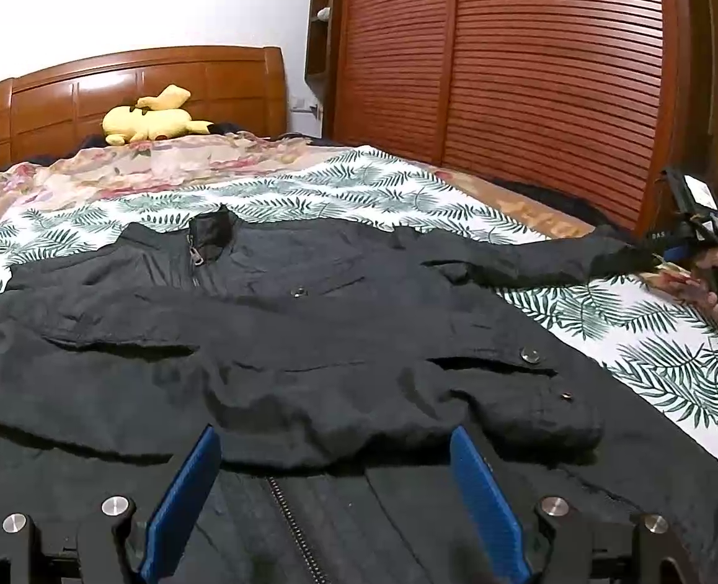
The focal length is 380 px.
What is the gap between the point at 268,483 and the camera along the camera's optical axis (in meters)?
0.17

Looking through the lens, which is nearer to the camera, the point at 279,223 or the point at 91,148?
the point at 279,223

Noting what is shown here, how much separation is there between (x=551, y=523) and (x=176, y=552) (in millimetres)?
84

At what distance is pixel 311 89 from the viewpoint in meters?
1.79

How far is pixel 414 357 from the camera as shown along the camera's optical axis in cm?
23.9

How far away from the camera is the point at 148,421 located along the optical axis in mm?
191

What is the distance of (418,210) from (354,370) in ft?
1.61

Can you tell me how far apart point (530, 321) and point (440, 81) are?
974mm

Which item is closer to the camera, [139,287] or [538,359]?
[538,359]

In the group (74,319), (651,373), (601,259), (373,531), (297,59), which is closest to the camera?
(373,531)

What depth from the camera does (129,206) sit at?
0.64m

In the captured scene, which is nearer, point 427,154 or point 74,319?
point 74,319

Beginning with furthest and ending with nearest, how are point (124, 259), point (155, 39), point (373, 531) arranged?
point (155, 39)
point (124, 259)
point (373, 531)

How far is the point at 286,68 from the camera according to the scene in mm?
1700

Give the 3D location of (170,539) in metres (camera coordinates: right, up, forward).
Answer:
(-0.041, -0.054, 0.065)

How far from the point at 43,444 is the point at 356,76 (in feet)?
5.10

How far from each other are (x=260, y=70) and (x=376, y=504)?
1902mm

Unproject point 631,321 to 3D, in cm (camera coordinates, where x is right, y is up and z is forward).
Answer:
(33.9, -2.6, 39.2)

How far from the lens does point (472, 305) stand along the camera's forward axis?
0.36 m

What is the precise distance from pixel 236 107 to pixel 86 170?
787mm

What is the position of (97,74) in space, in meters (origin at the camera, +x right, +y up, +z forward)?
(-1.092, 0.985, 1.184)

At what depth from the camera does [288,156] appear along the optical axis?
43.63 inches

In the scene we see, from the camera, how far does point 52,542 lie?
0.05m
